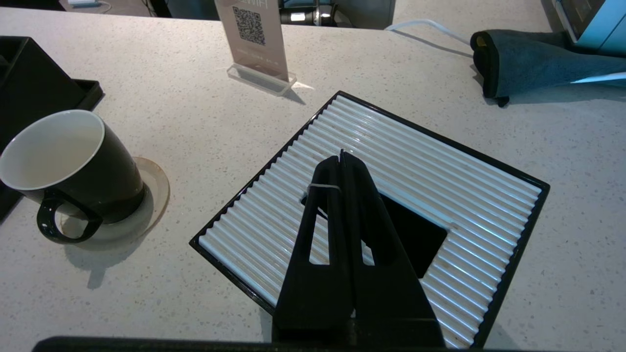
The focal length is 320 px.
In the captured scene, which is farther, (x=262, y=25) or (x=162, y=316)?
(x=262, y=25)

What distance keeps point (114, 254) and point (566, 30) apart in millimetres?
610

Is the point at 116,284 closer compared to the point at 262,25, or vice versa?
the point at 116,284

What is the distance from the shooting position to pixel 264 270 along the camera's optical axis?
0.484 feet

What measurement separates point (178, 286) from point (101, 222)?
0.107 m

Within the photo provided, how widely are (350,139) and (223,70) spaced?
1.146 ft

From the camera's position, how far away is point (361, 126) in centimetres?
19.1

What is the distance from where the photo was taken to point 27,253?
32.9 centimetres

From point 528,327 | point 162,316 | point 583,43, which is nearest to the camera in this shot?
point 528,327

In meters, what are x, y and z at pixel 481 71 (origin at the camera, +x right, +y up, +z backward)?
(0.214, 0.136, -0.400)

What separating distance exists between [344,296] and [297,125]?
337 mm

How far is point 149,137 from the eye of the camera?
1.337ft

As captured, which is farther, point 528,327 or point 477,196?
point 528,327

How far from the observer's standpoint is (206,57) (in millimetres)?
488

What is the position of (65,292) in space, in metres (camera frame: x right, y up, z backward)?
(-0.241, -0.112, -0.303)

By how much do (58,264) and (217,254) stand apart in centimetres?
27.9

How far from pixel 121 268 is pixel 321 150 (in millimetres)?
257

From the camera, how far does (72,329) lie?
11.16 inches

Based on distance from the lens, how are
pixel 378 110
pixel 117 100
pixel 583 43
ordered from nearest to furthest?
pixel 378 110 < pixel 583 43 < pixel 117 100

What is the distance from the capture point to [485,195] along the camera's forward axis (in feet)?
0.526

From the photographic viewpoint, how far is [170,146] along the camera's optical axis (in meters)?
0.396

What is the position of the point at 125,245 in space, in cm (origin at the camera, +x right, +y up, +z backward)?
(-19.6, -7.1, -32.5)

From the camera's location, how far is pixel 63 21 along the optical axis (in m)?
0.576
